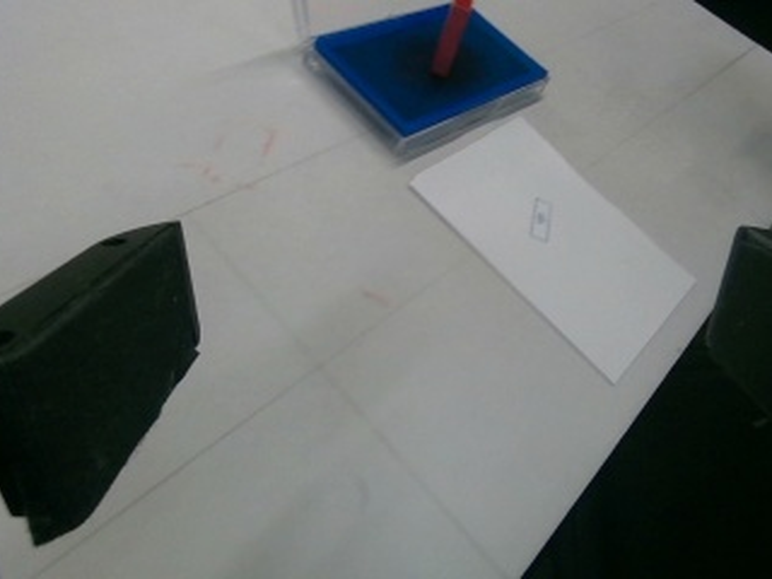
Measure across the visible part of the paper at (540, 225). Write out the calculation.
Real size ≈ 14.2 cm
Edge pixels: (463, 153), (655, 332)
Apparent size = sqrt((655 - 463)^2 + (332 - 153)^2) = 262 px
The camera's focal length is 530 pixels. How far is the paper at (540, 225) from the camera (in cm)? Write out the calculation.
Depth = focal length * real size / apparent size = 530 * 14.2 / 262 = 28.7 cm
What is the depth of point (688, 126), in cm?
39.1
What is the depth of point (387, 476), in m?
0.193
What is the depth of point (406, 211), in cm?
26.5
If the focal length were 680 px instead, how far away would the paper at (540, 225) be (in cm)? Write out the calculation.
Depth = focal length * real size / apparent size = 680 * 14.2 / 262 = 36.9 cm
